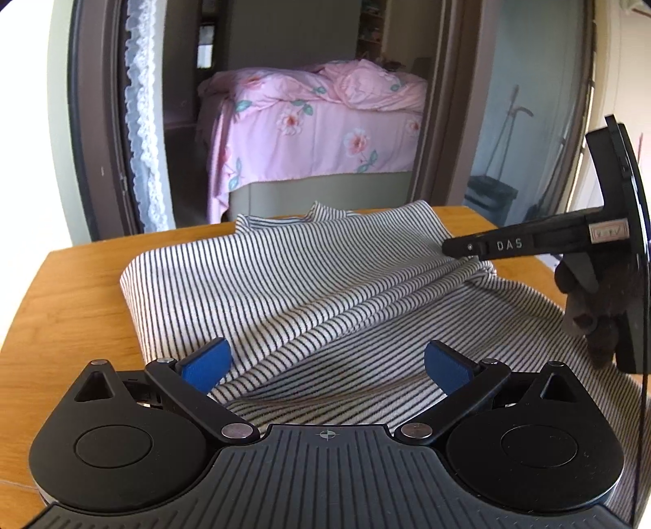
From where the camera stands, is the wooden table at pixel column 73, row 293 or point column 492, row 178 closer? wooden table at pixel column 73, row 293
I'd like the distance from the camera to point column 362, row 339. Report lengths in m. 0.185
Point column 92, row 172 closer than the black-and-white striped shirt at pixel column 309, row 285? No
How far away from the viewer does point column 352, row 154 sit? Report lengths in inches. 49.0
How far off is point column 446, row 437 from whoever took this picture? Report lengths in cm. 6.1
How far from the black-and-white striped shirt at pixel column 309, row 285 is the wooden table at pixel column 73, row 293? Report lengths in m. 0.220
